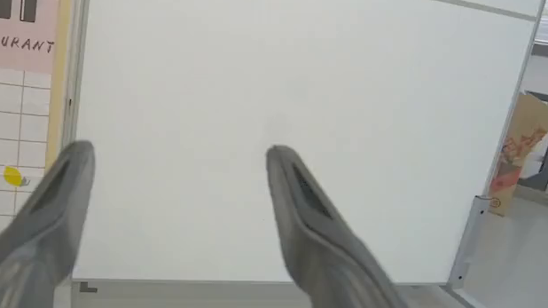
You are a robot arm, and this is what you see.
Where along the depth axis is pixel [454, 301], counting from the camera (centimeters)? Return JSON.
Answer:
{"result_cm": 150.8}
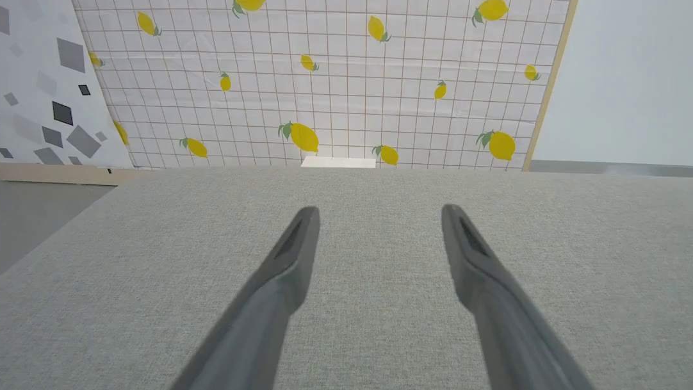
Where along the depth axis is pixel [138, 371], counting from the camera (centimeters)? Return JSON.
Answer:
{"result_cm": 19.9}
